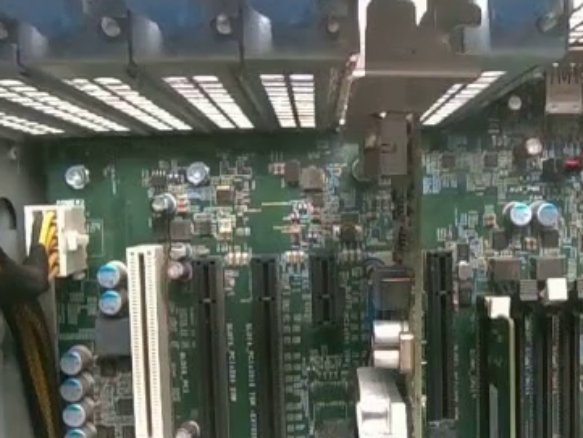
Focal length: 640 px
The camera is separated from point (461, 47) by 119 mm.
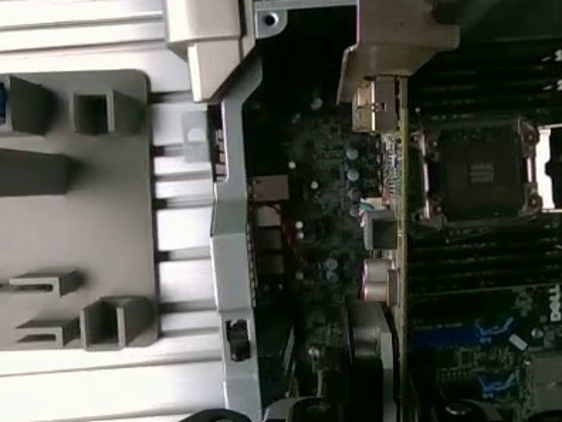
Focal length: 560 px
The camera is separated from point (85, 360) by 448 mm.
